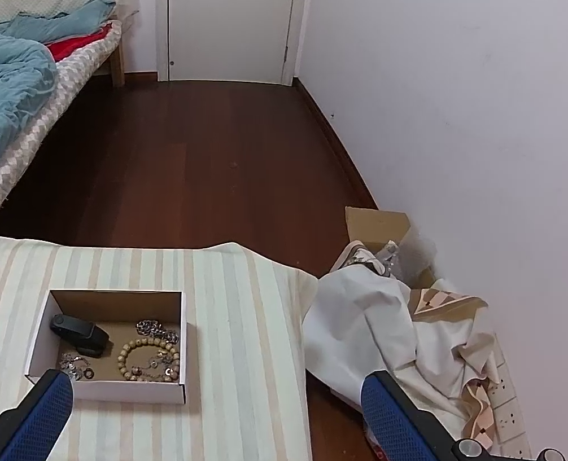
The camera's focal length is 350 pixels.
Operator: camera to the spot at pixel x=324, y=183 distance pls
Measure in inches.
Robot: 62.3 inches.
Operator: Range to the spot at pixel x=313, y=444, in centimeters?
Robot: 74.9 centimeters.
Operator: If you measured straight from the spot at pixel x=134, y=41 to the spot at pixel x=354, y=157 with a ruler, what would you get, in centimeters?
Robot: 162.7 centimeters.
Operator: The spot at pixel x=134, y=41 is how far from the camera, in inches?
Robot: 76.4 inches.
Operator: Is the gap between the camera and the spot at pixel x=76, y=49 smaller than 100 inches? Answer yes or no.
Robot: Yes.
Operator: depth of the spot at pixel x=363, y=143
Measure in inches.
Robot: 58.3 inches.
